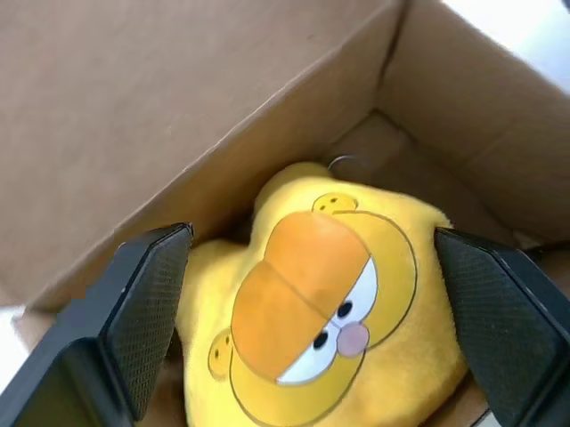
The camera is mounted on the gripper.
Query: distance from camera to pixel column 337, row 317?
(1) 9.3 cm (2) 6.5 cm
Result: 1
Query: Which is at less depth: pixel column 216, row 33 or pixel column 168, row 297?
(1) pixel column 216, row 33 (2) pixel column 168, row 297
Result: 2
Query: Work out how far pixel column 462, row 294 is from the camera's viewpoint.
(1) 3.7 cm (2) 8.8 cm (3) 5.7 cm
Result: 2
